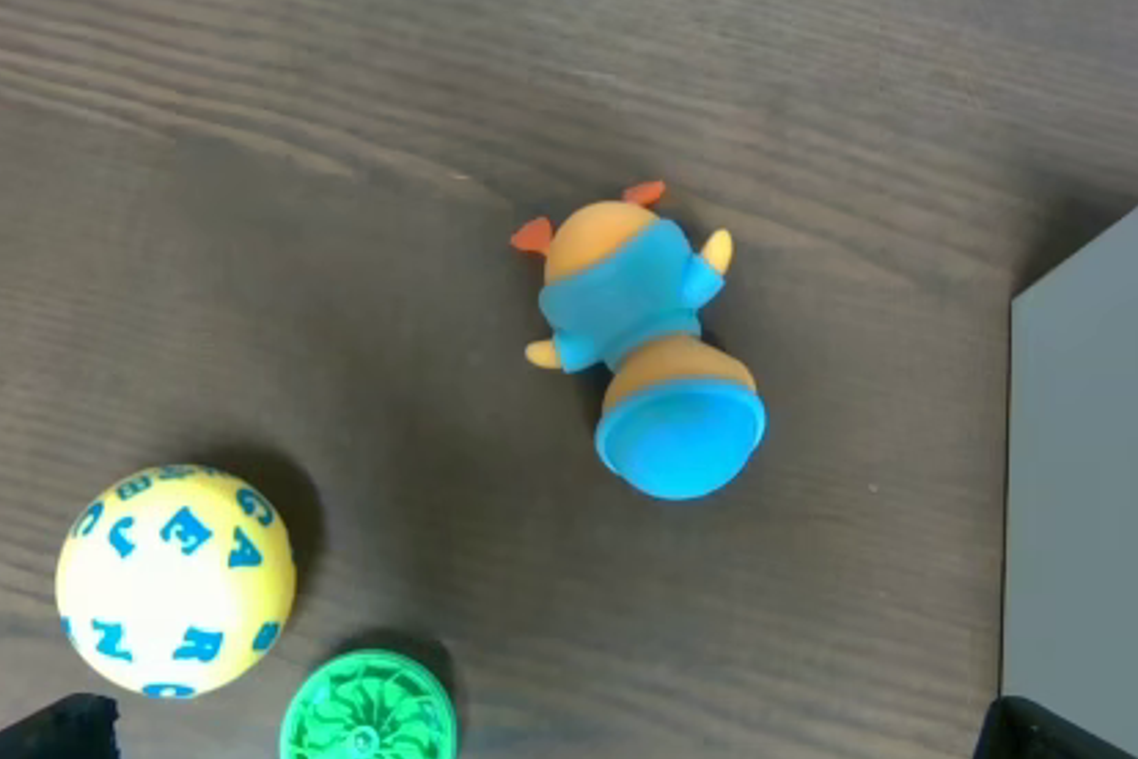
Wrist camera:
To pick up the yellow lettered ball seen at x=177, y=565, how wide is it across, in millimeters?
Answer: 63 mm or so.
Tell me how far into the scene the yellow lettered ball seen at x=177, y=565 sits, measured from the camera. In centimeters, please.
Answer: It's about 23.5 cm away.
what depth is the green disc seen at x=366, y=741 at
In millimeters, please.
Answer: The green disc seen at x=366, y=741 sits about 259 mm away.
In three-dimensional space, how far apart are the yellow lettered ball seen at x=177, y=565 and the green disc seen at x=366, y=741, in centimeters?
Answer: Best guess: 7.5 cm.
